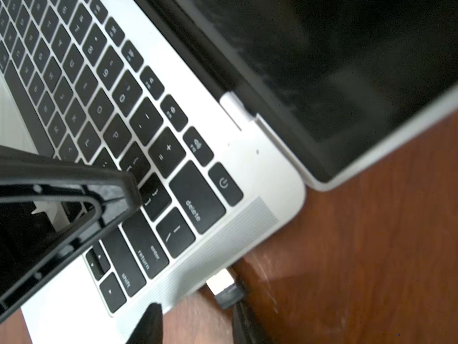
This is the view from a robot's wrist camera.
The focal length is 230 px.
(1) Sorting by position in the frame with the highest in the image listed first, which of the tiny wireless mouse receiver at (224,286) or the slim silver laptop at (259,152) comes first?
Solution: The slim silver laptop
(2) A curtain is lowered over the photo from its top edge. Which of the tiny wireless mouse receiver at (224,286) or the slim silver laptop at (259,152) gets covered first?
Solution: The slim silver laptop
